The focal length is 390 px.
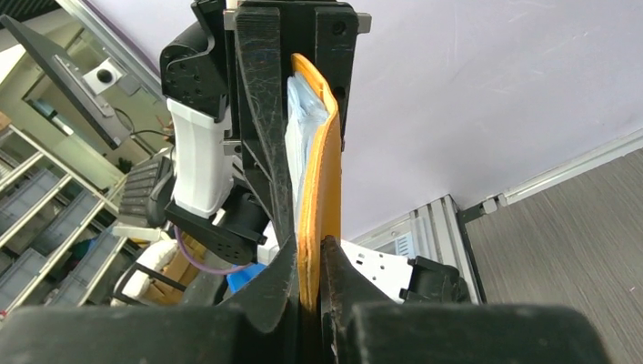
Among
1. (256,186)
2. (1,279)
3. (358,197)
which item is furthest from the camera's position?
(1,279)

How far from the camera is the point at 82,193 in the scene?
150.98 inches

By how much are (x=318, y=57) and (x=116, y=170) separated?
4454mm

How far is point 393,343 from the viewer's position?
0.031m

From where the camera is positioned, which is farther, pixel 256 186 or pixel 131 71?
pixel 131 71

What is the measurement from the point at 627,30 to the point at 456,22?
25.0cm

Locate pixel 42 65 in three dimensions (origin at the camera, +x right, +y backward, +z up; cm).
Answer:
(-37.9, -53.2, 15.9)

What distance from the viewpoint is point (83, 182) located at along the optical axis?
3851 mm

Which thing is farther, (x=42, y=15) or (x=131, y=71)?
(x=42, y=15)

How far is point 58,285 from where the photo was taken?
10.936ft

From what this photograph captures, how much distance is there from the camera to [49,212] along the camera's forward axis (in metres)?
3.583

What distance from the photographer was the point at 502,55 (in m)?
0.626

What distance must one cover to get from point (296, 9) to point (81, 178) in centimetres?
434.4

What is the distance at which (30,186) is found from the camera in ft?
11.632

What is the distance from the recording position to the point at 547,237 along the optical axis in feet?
1.908

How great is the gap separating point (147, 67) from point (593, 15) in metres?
0.701

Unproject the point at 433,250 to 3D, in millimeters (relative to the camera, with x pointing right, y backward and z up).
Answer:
(203, -711, -125)

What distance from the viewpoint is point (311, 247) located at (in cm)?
10.9

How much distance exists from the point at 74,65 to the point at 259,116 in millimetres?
616

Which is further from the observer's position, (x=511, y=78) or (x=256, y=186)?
(x=511, y=78)

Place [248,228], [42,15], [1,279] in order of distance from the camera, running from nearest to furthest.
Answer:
1. [248,228]
2. [1,279]
3. [42,15]

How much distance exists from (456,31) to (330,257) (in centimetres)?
59.5

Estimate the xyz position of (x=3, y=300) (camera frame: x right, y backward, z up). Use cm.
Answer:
(-247.0, -297.0, -92.1)
